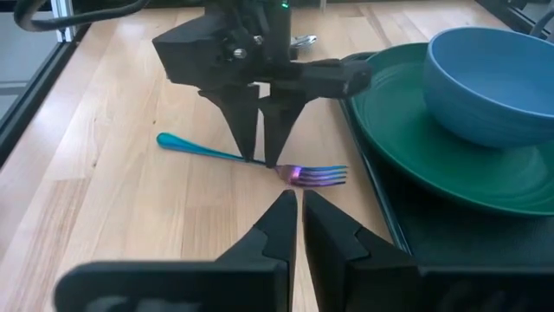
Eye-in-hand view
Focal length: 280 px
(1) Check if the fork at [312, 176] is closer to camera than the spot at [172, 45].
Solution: No
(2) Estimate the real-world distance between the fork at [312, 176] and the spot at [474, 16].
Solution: Roughly 47.5 centimeters
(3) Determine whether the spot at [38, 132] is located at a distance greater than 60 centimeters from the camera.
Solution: No
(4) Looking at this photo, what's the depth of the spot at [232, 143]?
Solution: Roughly 30.1 centimeters
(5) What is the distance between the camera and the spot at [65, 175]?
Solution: Roughly 27.2 centimeters
